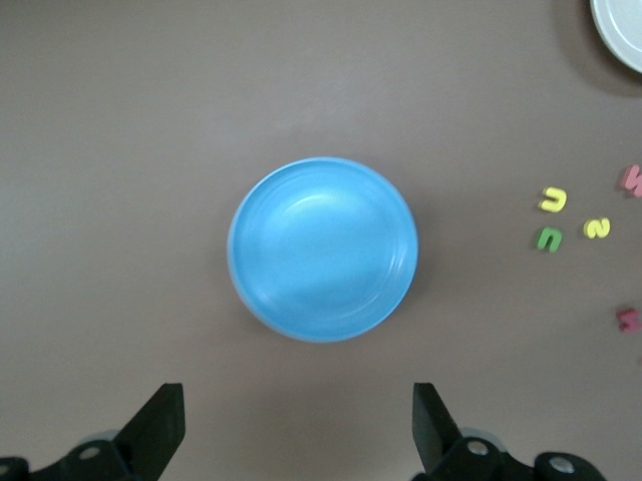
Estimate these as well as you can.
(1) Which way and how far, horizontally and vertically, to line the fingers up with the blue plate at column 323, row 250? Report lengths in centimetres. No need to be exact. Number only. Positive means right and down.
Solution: [1, -3]
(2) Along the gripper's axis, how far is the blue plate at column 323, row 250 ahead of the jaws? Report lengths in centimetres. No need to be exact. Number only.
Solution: 27
